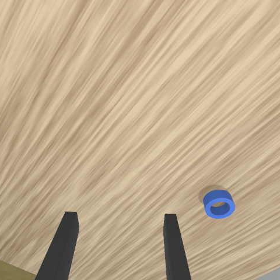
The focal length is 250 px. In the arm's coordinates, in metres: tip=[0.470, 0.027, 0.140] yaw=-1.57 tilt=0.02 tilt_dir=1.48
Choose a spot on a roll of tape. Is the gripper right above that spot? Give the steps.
Roll of tape: pixel (220, 209)
Where the gripper would land: (135, 96)
Gap right in the picture ≈ 0.147 m
Gap up in the picture ≈ -0.197 m
Picture right, in the arm's axes = (cos(yaw), sin(yaw)) = (cos(-1.57), sin(-1.57)) = (0.001, -1.000)
Picture up, in the arm's axes = (-sin(yaw), cos(yaw)) = (1.000, 0.001)
Move = gap right * picture right + gap up * picture up = 0.147 * (0.001, -1.000) + (-0.197) * (1.000, 0.001) = (-0.197, -0.147) m
Goal = tip + move = (0.470, 0.027) + (-0.197, -0.147) = (0.273, -0.120) m
Length of the move = sqrt((-0.197)^2 + (-0.147)^2) = 0.246 m
Lined up (within 0.02 m)? 0.246 >= 0.02, so no
